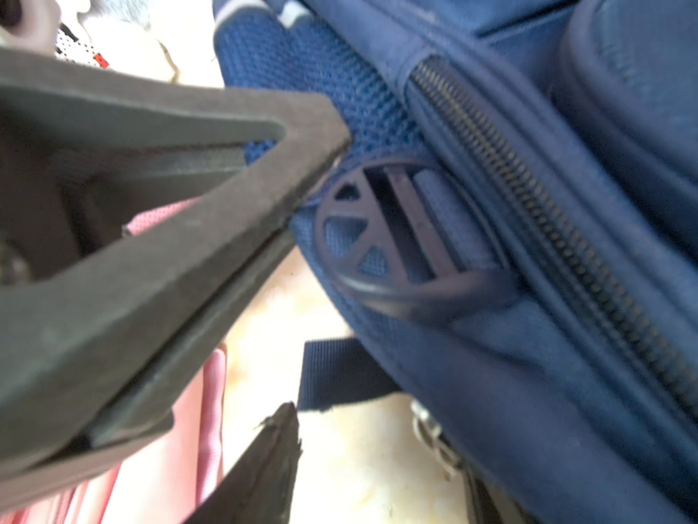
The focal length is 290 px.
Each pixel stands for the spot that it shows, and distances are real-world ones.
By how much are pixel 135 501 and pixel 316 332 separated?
105 mm

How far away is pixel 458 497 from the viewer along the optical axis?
116 mm

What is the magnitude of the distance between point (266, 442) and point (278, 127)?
7.7cm

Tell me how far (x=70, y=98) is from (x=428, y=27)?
7.5 cm

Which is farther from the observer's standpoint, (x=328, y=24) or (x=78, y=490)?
(x=78, y=490)

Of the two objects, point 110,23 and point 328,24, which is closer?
point 328,24

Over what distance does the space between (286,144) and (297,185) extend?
1.0 centimetres

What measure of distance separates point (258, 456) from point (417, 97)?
0.090m

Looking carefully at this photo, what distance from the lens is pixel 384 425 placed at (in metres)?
0.137

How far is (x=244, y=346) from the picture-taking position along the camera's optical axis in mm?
185

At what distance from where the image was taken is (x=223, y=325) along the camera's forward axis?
0.076m

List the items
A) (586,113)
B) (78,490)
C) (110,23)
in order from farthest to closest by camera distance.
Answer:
(110,23), (78,490), (586,113)

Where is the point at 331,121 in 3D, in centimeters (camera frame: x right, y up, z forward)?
(-0.4, 3.3, 7.4)

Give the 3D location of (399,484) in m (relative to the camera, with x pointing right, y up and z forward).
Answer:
(0.022, -0.090, 0.126)

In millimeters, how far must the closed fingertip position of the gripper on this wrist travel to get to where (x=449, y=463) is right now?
50

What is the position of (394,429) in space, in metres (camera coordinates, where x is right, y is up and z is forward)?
(0.022, -0.072, 0.135)

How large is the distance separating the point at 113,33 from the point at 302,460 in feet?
1.181

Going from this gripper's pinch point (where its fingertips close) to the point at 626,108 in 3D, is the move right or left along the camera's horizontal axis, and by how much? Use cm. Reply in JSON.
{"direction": "right", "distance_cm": 4.4}

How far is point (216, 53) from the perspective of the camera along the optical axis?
0.091 metres

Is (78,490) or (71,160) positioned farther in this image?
(78,490)

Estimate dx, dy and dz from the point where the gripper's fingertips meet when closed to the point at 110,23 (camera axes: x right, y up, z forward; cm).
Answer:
(-21.4, 24.3, 17.4)

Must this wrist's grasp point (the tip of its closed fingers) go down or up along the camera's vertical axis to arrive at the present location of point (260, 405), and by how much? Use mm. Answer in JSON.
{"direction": "down", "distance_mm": 24}

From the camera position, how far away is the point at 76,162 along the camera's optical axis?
0.073 m

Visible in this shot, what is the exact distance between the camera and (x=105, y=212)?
83mm

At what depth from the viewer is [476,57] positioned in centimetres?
6.0

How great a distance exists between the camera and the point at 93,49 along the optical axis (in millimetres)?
285

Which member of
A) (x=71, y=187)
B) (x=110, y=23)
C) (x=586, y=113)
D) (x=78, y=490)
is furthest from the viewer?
(x=110, y=23)
